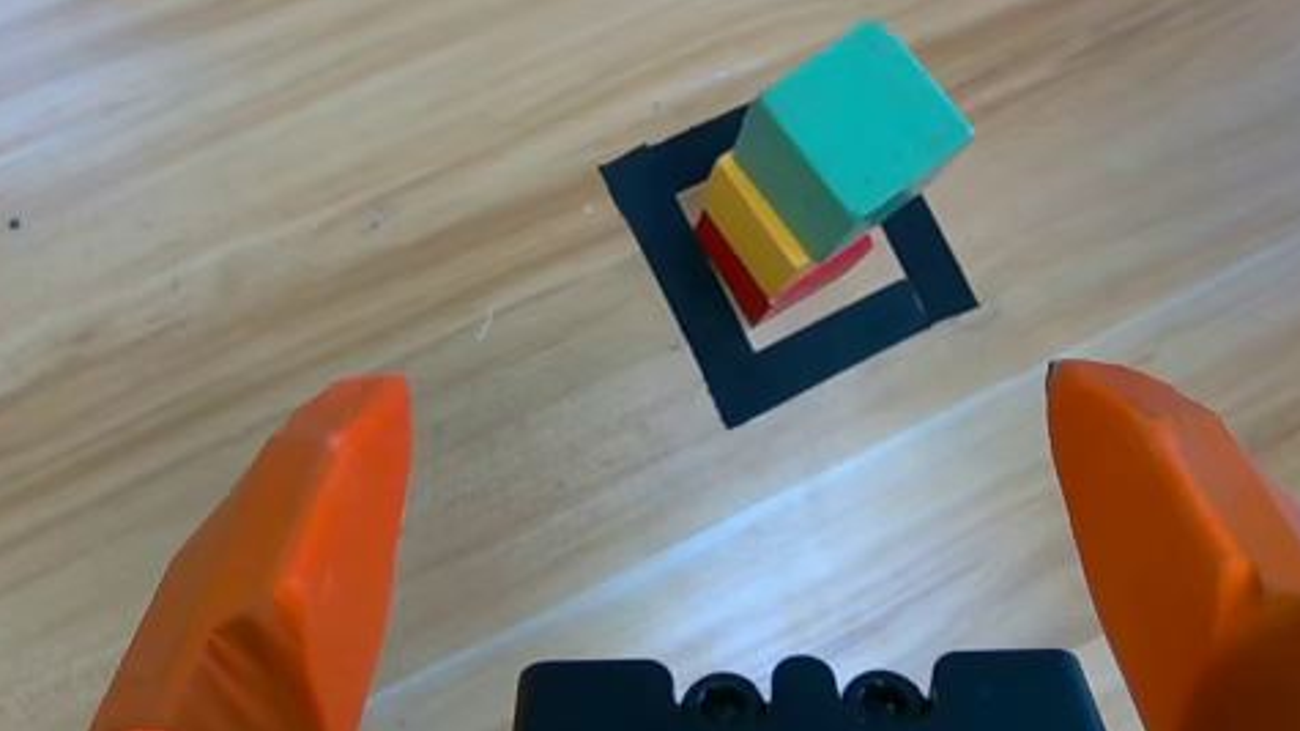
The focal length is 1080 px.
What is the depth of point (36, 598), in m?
0.34
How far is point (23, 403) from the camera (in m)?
0.35
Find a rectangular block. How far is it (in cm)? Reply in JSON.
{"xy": [756, 231], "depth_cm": 30.7}
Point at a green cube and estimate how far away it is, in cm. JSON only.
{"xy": [852, 135], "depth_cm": 26.4}
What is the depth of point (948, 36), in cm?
40.1
